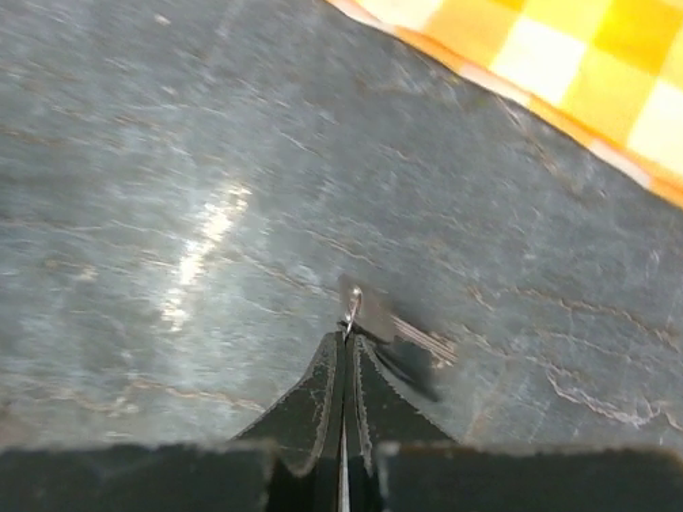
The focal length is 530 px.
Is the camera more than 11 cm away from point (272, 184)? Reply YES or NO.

YES

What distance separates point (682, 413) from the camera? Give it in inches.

7.0 in

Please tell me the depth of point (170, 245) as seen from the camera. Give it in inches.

7.6 in

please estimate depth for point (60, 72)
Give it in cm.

19.8 cm

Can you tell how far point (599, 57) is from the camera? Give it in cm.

17.8 cm

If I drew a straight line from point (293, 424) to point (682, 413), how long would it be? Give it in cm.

15.8 cm

